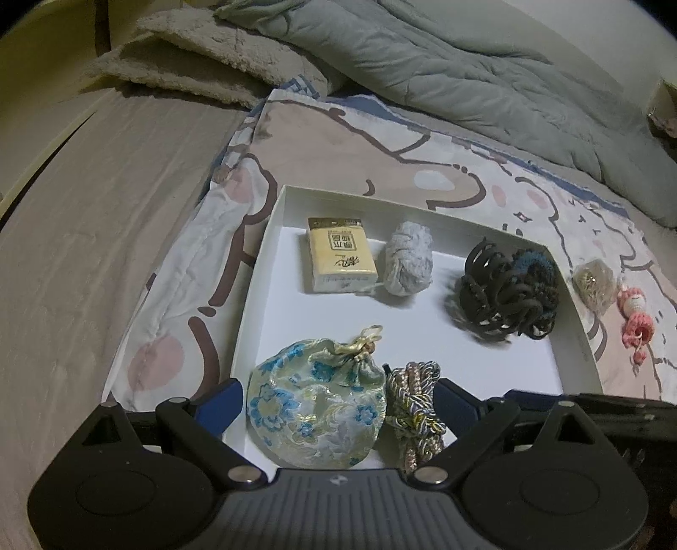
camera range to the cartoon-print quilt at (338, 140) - 40.7 centimeters.
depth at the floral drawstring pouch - 18.8 centimeters.
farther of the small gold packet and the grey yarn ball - The small gold packet.
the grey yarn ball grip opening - 4.4 centimeters.
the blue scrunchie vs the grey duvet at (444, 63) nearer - The blue scrunchie.
